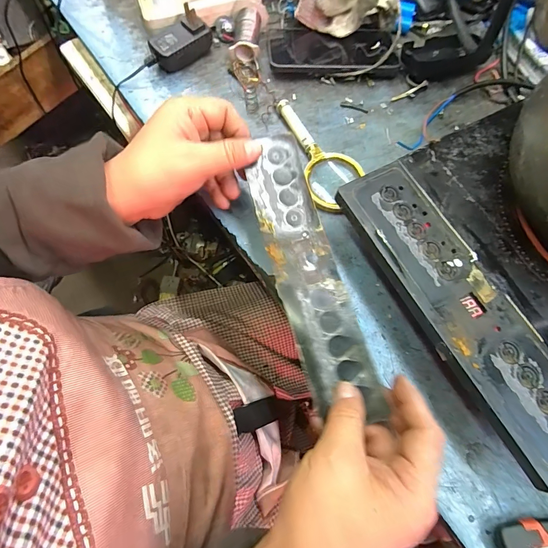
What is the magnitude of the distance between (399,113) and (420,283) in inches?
9.82

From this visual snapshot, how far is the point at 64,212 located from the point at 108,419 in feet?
0.544

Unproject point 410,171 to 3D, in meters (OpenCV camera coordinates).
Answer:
(0.128, -0.097, 0.323)

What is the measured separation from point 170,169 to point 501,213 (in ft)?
0.964

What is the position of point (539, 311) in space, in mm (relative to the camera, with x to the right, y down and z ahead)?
(216, 30, 280)

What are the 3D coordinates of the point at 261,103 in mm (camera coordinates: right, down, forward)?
(-15, -205, 414)

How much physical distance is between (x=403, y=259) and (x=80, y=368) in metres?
0.263

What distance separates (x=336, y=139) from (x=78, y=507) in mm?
405

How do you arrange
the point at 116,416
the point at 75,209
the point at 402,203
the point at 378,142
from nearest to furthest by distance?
the point at 116,416
the point at 75,209
the point at 402,203
the point at 378,142

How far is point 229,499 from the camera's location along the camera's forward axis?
0.326 metres

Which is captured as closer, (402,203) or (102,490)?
(102,490)

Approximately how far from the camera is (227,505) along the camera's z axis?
32.1 cm

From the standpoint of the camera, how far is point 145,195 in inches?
11.14

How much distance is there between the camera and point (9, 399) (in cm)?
18.6

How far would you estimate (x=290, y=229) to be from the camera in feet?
1.024

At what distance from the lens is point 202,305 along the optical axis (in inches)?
24.06

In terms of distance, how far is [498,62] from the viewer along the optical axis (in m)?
0.451

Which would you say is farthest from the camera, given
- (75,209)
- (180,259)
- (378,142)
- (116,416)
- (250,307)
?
(180,259)

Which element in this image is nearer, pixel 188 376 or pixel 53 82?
pixel 188 376

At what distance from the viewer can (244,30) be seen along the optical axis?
41.3 cm

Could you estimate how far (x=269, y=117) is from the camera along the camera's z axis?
413 millimetres

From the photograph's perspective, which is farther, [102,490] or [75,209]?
[75,209]

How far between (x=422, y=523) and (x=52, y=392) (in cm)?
23.7
